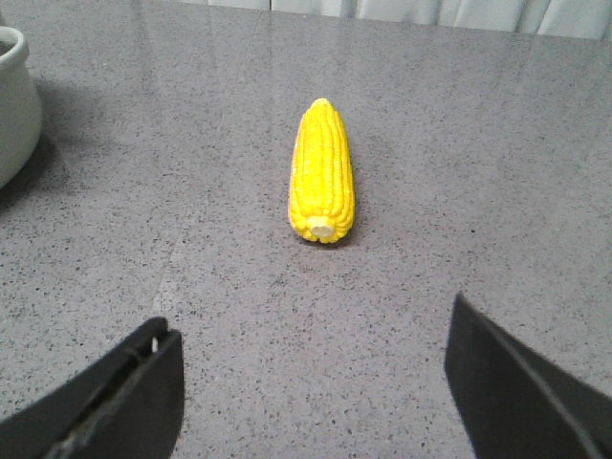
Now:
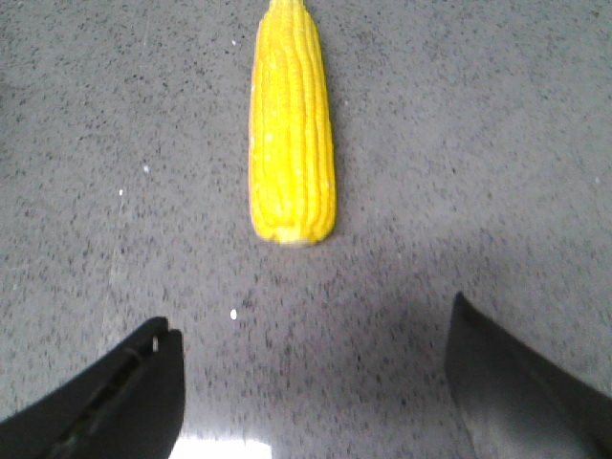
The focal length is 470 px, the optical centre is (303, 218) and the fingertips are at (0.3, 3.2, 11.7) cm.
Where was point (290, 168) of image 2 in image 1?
[323, 177]
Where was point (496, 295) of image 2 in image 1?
[484, 293]
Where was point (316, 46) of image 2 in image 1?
[342, 125]
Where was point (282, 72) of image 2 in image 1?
[318, 131]
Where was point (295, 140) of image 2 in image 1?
[326, 163]
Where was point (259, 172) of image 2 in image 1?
[299, 181]
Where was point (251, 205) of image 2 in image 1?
[290, 205]
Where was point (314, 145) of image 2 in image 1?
[339, 169]
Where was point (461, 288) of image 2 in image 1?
[455, 287]
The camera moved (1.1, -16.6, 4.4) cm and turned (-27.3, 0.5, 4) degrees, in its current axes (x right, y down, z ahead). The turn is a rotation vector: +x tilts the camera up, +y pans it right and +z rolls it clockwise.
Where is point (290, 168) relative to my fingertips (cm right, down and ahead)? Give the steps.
In image 1: (323, 177)
Lens distortion: small
Without the rotation = (323, 177) rotated by (27.3, -0.5, -4) degrees = (310, -80)
Shift in y = -80 - 168 = -248 px
Pixels from centre = -80 - 218 = -298 px
Depth = (focal length × move down - pixels from centre × move ahead) / shift = (470 × (-16.6) - (-298) × 4.4) / (-248) = (-7802 - (-1311.2)) / (-248) = -6490.8 / (-248) = 26.2 cm
Right of the camera = (x - centre x) × depth / focal length = (290 - 303) × 26.2 / 470 = -0.7 cm
Down from the camera = (y - centre y) × depth / focal length = (168 - 218) × 26.2 / 470 = -2.8 cm
From the fingertips = (right, down, depth) - fingertips = (-0.7, -2.8, 26.2) - (0.3, 3.2, 11.7) = (-1.0, -6.0, 14.5) cm
Between the fingers? no
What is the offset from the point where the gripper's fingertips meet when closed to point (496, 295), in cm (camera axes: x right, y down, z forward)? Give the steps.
In image 1: (484, 293)
Lens distortion: small
Without the rotation = (484, 293) rotated by (27.3, -0.5, -4) degrees = (484, 50)
Shift in y = 50 - 295 = -245 px
Pixels from centre = 50 - 218 = -168 px
Depth = (focal length × move down - pixels from centre × move ahead) / shift = (470 × (-16.6) - (-168) × 4.4) / (-245) = (-7802 - (-739.2)) / (-245) = -7062.8 / (-245) = 28.8 cm
Right of the camera = (x - centre x) × depth / focal length = (496 - 303) × 28.8 / 470 = 11.8 cm
Down from the camera = (y - centre y) × depth / focal length = (295 - 218) × 28.8 / 470 = 4.7 cm
From the fingertips = (right, down, depth) - fingertips = (11.8, 4.7, 28.8) - (0.3, 3.2, 11.7) = (11.5, 1.5, 17.1) cm
Between the fingers? no
